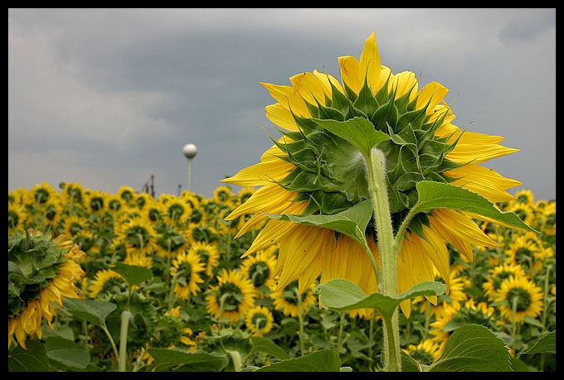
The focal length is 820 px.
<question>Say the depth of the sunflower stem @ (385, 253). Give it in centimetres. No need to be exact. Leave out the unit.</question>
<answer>65</answer>
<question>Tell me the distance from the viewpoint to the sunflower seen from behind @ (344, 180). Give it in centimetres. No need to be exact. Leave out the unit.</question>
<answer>72</answer>
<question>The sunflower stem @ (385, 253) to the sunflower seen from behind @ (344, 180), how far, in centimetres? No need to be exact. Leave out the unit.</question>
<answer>10</answer>
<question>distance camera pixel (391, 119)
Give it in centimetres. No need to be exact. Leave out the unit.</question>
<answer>73</answer>
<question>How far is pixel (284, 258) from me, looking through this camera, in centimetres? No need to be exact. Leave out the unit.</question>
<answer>77</answer>
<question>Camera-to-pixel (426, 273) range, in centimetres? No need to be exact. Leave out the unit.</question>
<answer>77</answer>
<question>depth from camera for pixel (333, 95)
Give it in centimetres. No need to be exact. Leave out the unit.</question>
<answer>75</answer>
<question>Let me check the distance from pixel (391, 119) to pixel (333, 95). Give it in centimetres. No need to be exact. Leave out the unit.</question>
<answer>6</answer>
